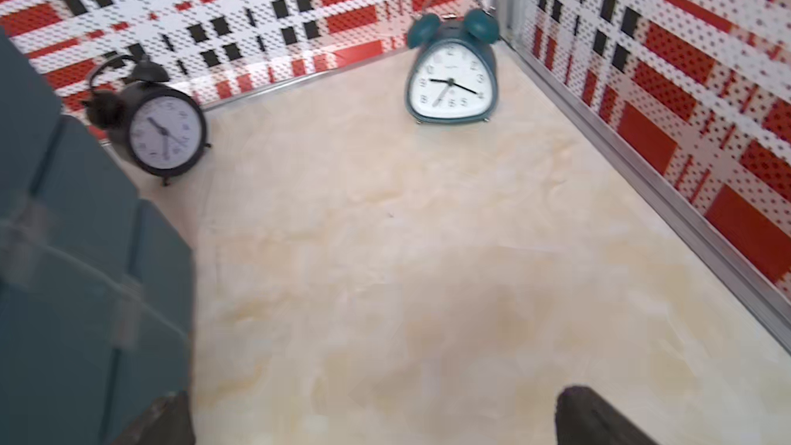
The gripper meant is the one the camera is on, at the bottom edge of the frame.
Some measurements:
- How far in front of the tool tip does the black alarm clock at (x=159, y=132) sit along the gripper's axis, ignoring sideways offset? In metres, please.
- That'd be 0.327 m.
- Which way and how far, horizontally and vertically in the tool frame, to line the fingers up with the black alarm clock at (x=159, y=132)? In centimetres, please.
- The gripper should go 21.9 cm left and 3.7 cm down.
